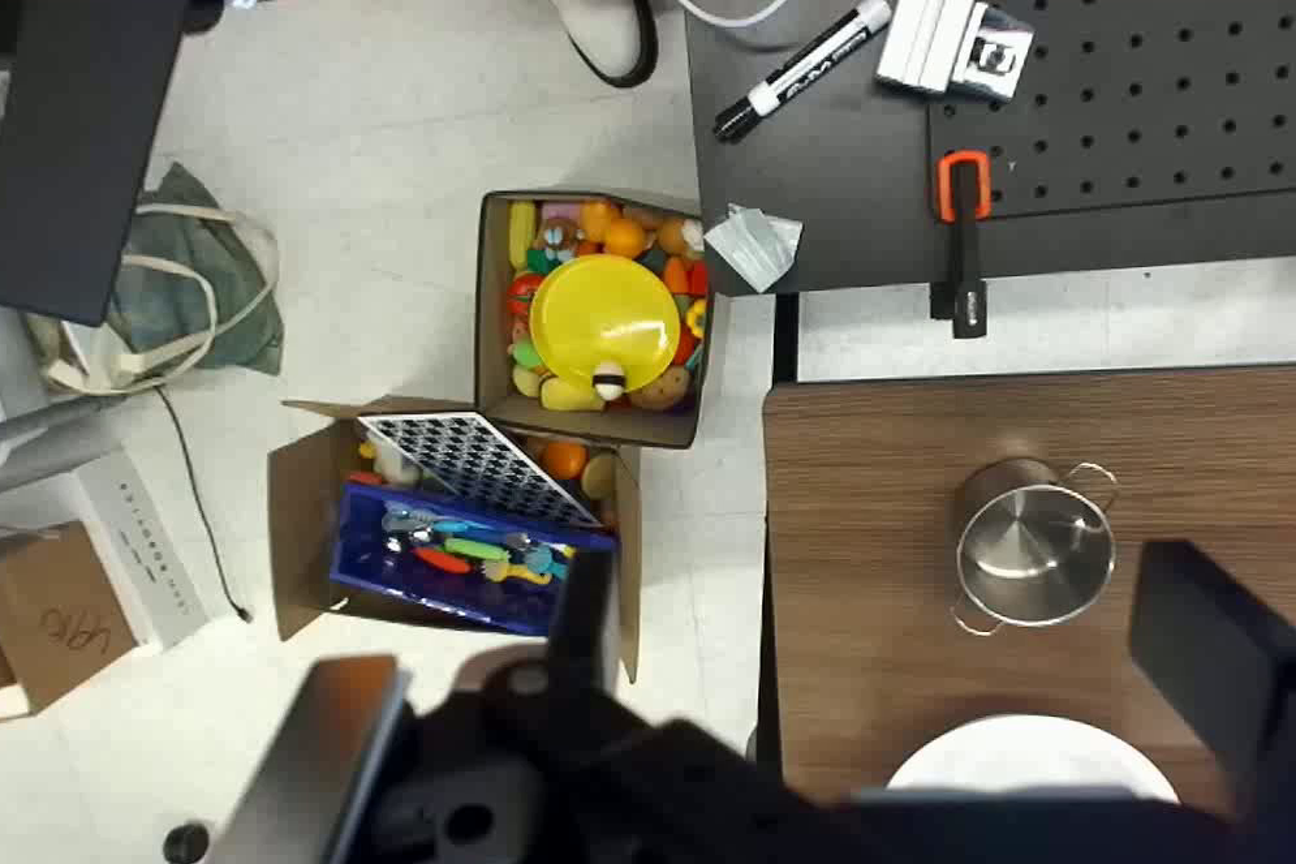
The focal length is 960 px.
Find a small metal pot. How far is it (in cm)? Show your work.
Pixel: (1030, 529)
Edge pixels: (1034, 626), (1036, 458)
Size in the image = sqrt((1036 - 1034)^2 + (626 - 458)^2) = 168 px
True size ≈ 11.7 cm
Distance from the camera = focal length * true size / size in the image = 960 * 11.7 / 168 = 66.9 cm
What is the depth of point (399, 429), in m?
1.43
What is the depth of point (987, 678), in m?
0.72
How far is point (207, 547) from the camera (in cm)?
184.8
